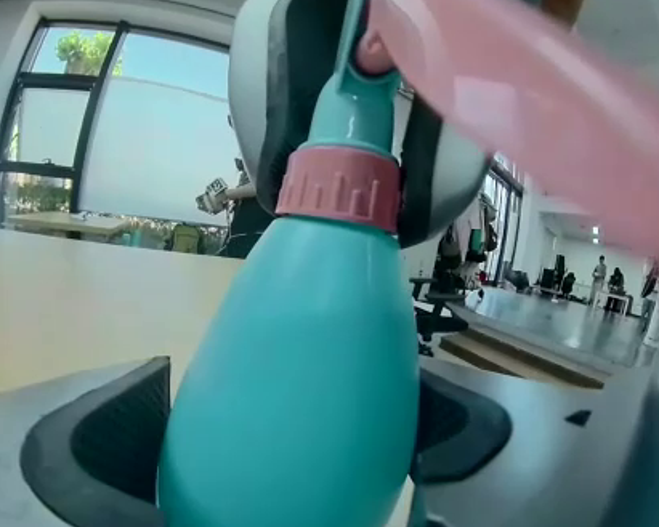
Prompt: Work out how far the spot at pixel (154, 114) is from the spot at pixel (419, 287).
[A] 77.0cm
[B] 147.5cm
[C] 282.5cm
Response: C

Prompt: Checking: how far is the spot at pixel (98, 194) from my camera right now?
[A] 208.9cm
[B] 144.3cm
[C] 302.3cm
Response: B

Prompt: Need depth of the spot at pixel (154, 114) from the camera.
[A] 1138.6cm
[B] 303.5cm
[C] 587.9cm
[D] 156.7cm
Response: D

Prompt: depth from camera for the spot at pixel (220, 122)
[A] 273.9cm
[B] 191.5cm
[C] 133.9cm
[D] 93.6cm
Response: B

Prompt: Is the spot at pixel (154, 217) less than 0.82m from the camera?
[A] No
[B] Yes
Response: A

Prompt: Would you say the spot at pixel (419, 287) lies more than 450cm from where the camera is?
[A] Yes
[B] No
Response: B

